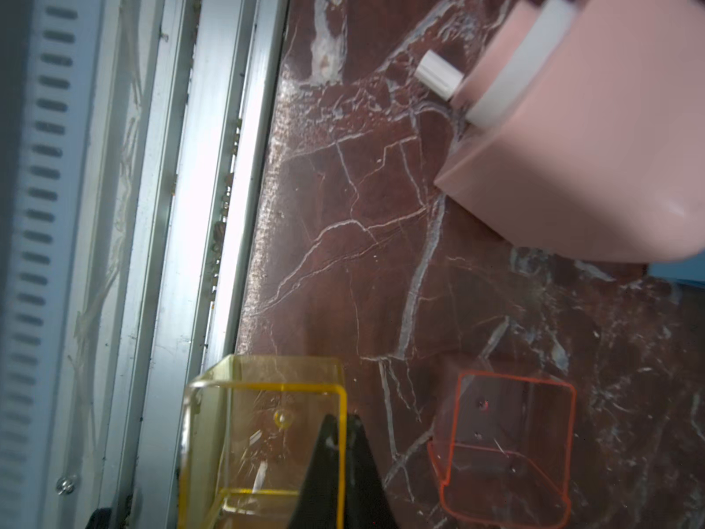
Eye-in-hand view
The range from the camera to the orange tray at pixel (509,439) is 6.5 inches.
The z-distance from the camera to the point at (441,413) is 6.5 inches.
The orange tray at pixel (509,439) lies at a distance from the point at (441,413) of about 1.5 inches.
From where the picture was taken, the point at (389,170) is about 6.1 inches away.
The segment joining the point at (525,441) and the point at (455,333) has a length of 2.6 inches.
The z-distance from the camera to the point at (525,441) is 6.5 inches.
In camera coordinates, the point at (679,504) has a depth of 6.6 inches.
